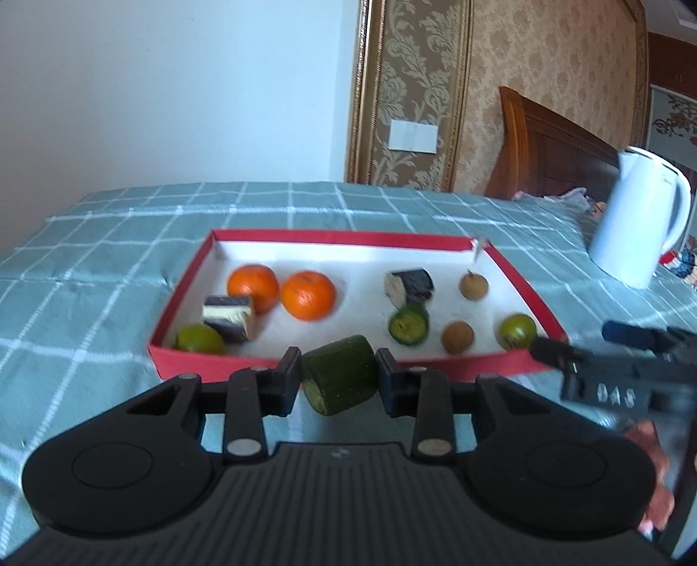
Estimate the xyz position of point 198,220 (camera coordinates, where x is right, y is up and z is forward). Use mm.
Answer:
(-205, 81, 439)

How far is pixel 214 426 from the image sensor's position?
16.9 cm

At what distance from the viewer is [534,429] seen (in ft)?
0.193

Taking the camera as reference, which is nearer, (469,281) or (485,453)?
(485,453)

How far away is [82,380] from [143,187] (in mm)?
532

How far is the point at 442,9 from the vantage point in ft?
2.291

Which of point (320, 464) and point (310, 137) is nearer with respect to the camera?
point (320, 464)

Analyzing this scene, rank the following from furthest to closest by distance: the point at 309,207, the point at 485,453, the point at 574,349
the point at 309,207
the point at 574,349
the point at 485,453

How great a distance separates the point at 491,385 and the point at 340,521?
2.50 inches

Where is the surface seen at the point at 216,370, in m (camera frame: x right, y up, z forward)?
(-0.076, -0.058, 0.184)

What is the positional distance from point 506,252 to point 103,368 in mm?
504

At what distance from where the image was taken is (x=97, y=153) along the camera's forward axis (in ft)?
2.072

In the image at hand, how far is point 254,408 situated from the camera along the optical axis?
7.7cm

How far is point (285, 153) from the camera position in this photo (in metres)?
0.848

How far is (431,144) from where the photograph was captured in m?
0.916

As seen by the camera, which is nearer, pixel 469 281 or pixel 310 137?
pixel 469 281

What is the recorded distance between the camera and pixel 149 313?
250 millimetres

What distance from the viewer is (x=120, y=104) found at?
0.598 meters

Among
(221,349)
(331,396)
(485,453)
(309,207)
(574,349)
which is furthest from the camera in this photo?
(309,207)

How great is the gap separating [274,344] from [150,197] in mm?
468

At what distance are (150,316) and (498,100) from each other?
128.4 centimetres

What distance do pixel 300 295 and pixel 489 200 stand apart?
61.0 cm

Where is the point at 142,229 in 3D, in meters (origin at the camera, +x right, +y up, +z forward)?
(-0.280, 0.066, 0.399)
